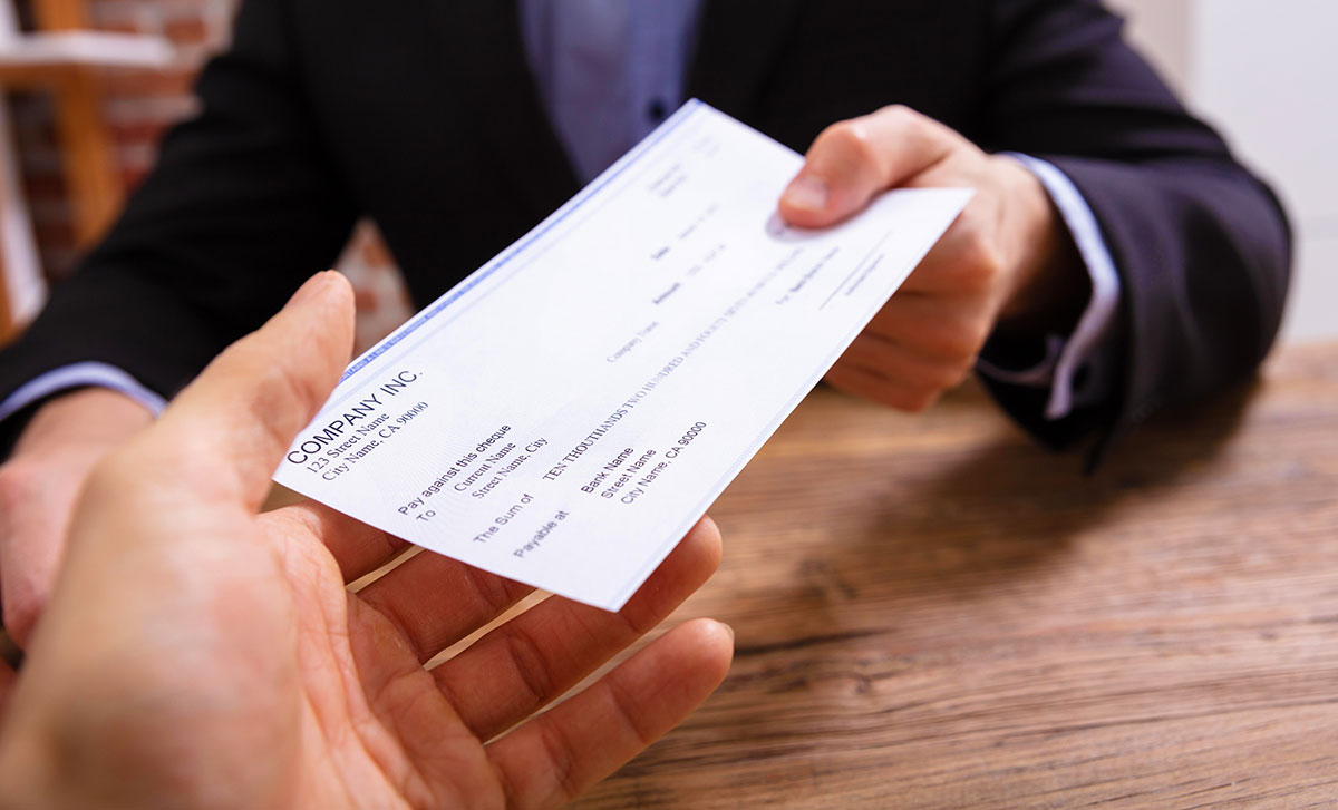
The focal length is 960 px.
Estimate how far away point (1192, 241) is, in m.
0.35
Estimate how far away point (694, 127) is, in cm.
28.7
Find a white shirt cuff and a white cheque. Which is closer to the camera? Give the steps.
White shirt cuff: at (1095, 310), depth ≈ 31.8 cm
White cheque: at (611, 363), depth ≈ 22.2 cm
Depths: 22.2 < 31.8
Closer to the camera: white cheque
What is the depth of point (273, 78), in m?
0.47
